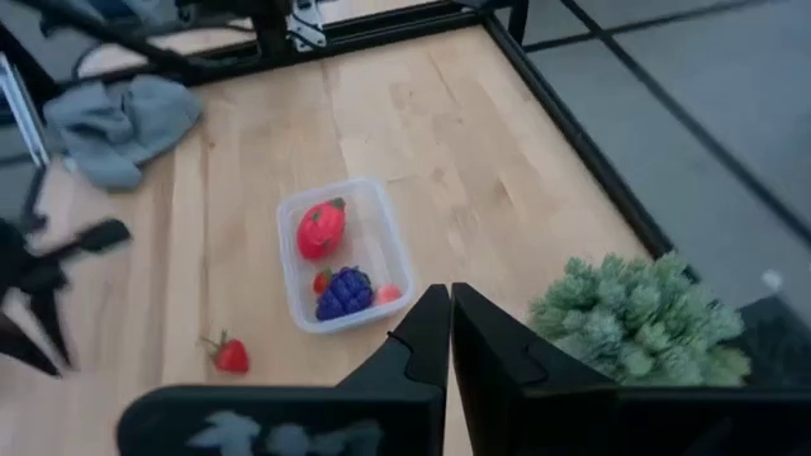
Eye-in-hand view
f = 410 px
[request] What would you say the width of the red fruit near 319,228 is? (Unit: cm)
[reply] That'd be about 5 cm.
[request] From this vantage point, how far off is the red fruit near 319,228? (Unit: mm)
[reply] 450 mm, roughly.
